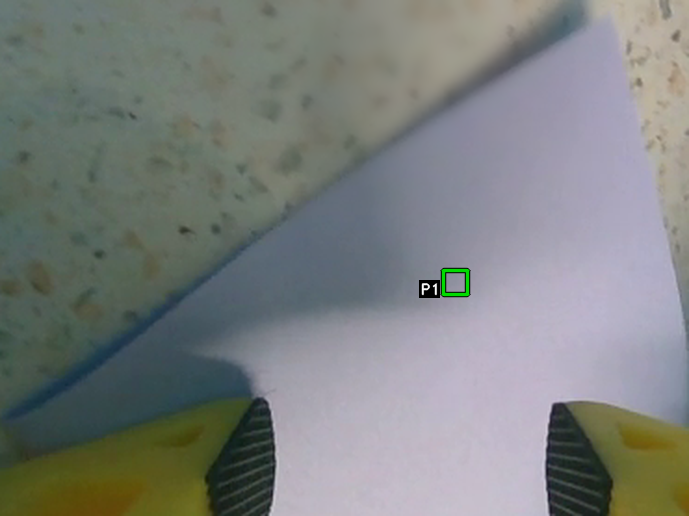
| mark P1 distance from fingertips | 3 cm. |
